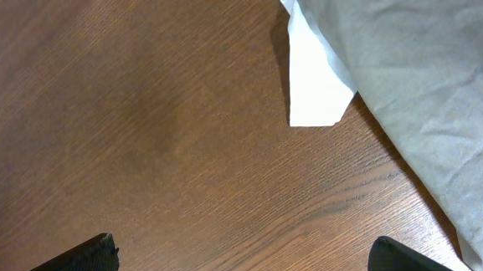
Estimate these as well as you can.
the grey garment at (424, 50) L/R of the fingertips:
right
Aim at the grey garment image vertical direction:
up
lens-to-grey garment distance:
20.5 cm
